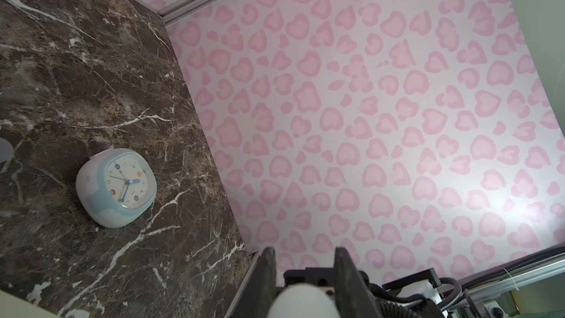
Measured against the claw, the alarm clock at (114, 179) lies left.
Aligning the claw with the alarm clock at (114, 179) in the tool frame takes 0.257 m to the left and 0.121 m down.
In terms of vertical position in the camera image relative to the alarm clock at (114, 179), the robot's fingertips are further down.
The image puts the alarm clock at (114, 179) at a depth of 0.326 m.
